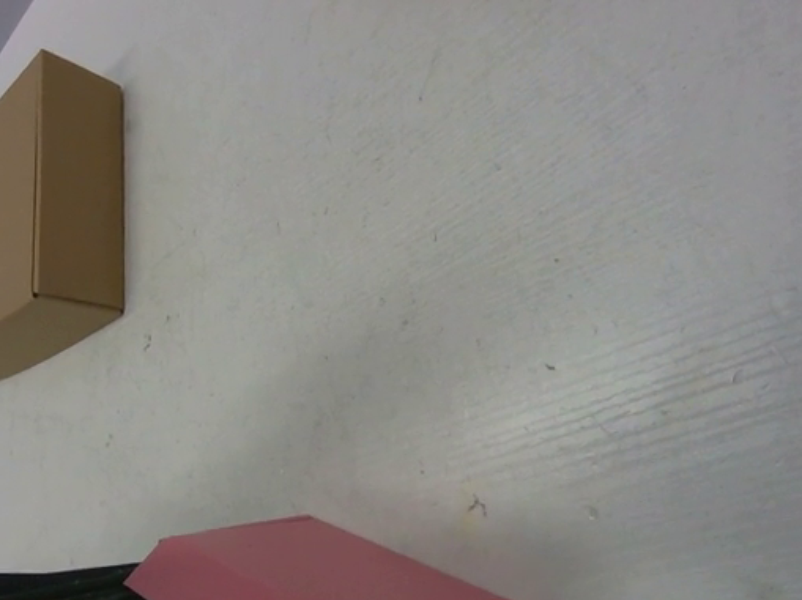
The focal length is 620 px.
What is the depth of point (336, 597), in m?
0.201
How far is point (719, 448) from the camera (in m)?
0.188
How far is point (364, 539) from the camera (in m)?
0.273
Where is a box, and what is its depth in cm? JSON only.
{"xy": [21, 259], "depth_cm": 40.0}
